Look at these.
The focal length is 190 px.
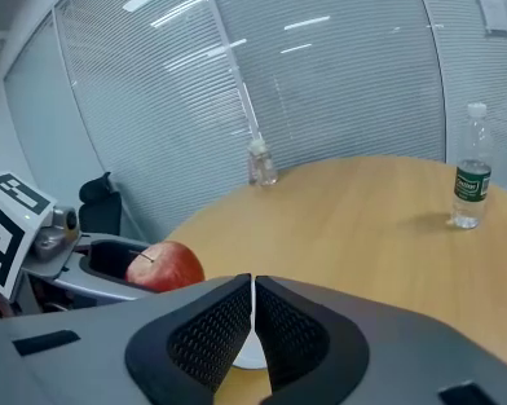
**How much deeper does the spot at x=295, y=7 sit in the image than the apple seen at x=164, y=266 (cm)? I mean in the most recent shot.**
45.5 centimetres

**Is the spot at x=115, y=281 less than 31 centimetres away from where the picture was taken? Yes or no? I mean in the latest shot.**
yes

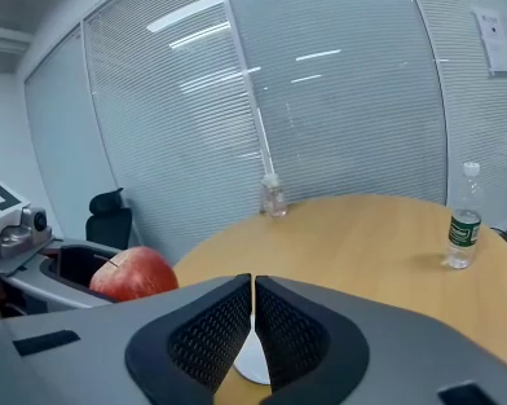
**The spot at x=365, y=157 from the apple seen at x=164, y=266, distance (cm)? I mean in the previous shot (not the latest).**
80.0 centimetres

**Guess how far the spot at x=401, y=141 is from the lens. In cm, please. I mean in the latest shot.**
84.5 centimetres

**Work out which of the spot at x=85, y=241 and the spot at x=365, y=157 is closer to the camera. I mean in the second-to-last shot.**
the spot at x=85, y=241

